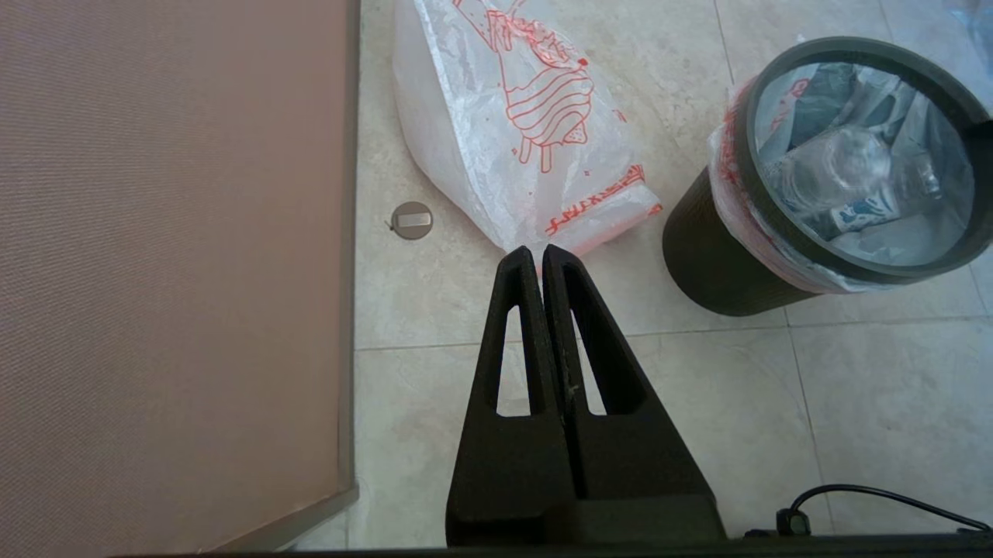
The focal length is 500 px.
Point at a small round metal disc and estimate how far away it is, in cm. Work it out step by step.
Location: (412, 223)
Endpoints: (392, 220), (432, 220)
Size in the image = 432 - 392 = 40 px
Actual size ≈ 5.8 cm
Depth = focal length · actual size / size in the image = 500 · 5.8 / 40 = 72.5 cm
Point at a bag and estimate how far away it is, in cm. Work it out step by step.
Location: (512, 118)
Endpoints: (421, 167), (593, 69)
Size in the image = √((593 - 421)² + (167 - 69)²) = 198 px
Actual size ≈ 28.0 cm
Depth = focal length · actual size / size in the image = 500 · 28.0 / 198 = 70.7 cm
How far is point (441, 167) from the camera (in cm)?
67.5
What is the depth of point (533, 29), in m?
0.707
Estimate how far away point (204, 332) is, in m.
0.353
